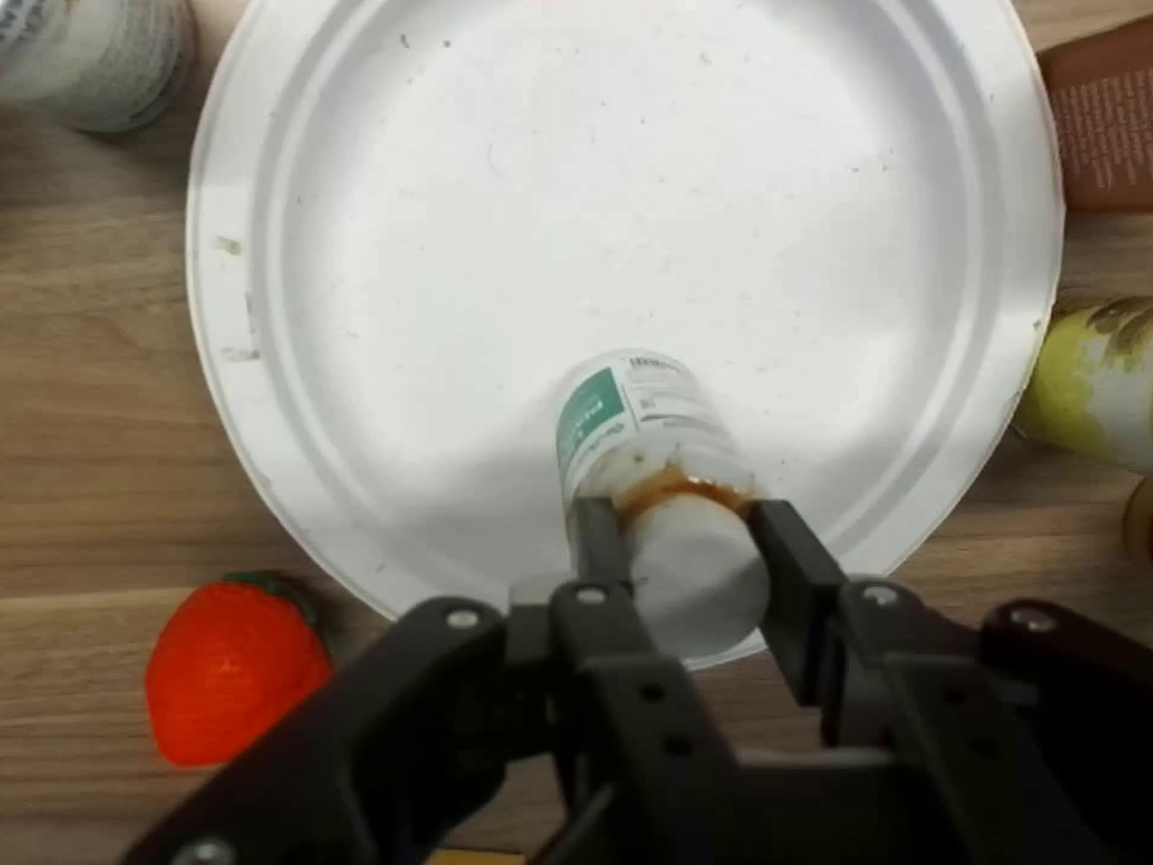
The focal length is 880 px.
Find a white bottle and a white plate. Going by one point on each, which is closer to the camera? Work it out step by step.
White bottle: pixel (656, 437), depth ≈ 18.2 cm
White plate: pixel (620, 218), depth ≈ 23.3 cm
Depths: 18.2 < 23.3
Answer: white bottle
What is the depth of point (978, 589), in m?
0.269
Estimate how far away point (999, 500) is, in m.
0.263
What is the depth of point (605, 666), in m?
0.103
